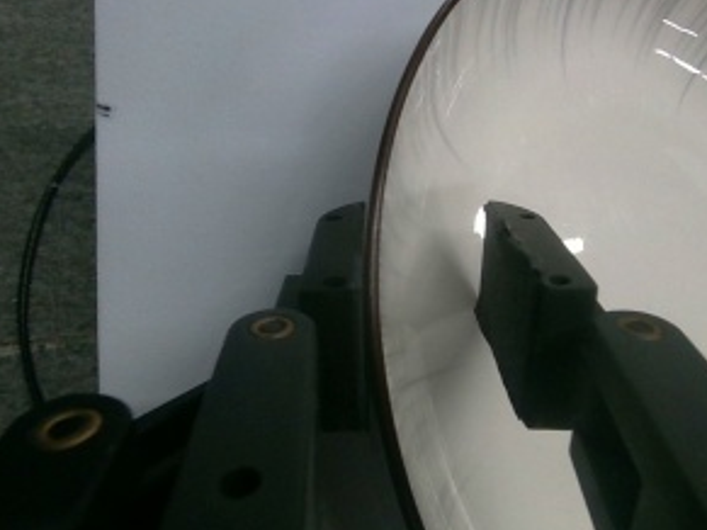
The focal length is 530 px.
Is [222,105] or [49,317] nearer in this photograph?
[222,105]

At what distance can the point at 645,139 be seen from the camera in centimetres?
14.1

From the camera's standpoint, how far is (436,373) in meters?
0.107

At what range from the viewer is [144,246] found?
10.1 centimetres

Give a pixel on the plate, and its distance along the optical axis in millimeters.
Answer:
(630, 215), 136 millimeters

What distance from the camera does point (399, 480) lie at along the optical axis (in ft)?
0.235

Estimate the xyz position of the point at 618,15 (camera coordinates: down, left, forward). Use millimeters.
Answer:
(-65, -69, 131)

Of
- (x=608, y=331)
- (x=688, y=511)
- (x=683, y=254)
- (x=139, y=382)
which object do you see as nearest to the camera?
(x=688, y=511)

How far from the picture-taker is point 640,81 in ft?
0.462

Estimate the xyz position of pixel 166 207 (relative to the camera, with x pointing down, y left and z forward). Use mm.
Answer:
(-11, 36, 104)

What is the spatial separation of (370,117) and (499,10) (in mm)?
36

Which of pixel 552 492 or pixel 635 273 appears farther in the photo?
pixel 635 273

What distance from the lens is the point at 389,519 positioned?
0.106 m

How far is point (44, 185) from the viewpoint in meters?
0.687

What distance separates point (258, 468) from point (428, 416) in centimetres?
5.9

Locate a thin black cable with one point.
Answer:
(25, 288)

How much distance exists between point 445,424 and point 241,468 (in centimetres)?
6.3

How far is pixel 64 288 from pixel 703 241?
702 mm

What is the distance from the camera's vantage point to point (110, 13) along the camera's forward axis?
0.107 meters
